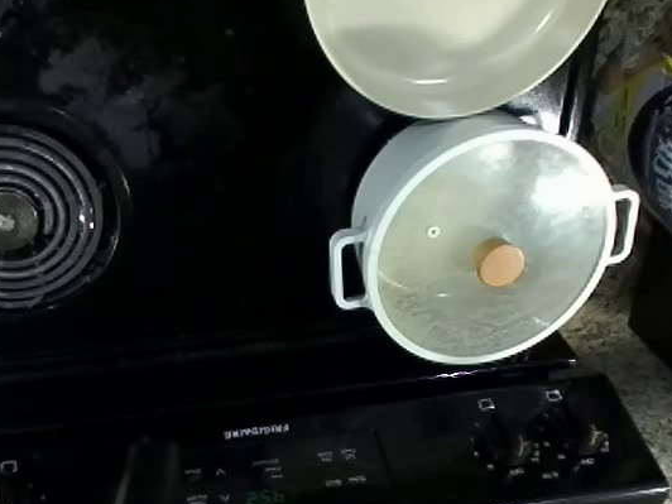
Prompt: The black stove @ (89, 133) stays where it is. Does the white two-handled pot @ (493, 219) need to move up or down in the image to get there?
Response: up

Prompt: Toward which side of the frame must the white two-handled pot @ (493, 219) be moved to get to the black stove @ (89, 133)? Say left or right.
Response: left

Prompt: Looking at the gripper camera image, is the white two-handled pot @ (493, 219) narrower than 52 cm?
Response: yep

